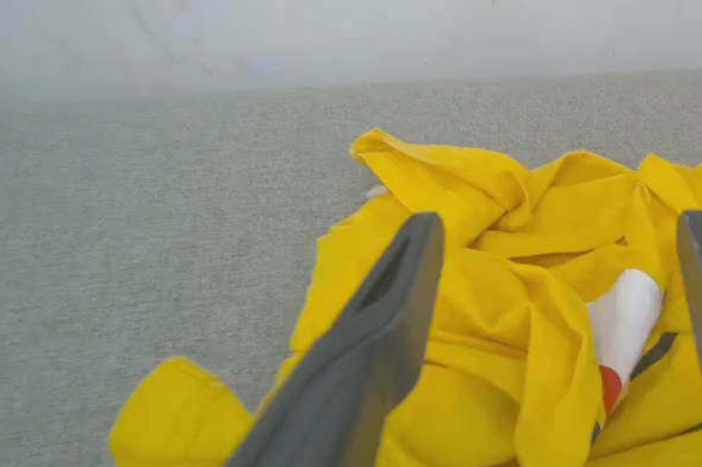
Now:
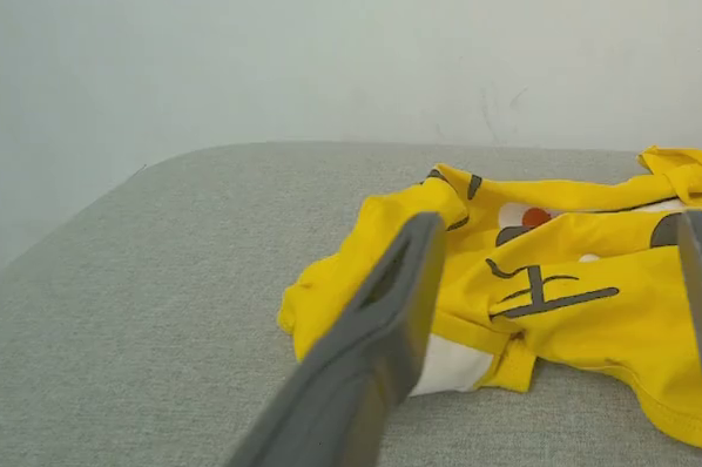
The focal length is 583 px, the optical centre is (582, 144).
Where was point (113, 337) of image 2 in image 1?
out of view
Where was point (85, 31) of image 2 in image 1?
out of view
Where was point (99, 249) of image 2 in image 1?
out of view
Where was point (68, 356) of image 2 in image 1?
out of view
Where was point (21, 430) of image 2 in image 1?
out of view
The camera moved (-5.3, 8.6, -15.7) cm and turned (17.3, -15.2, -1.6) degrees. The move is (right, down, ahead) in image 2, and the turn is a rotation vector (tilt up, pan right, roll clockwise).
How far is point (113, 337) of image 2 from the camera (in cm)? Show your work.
Match in image 1: out of view, so can't triangulate
Estimated depth ≈ 28.9 cm
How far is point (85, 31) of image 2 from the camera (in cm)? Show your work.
Match in image 1: out of view, so can't triangulate
Estimated depth ≈ 61.3 cm
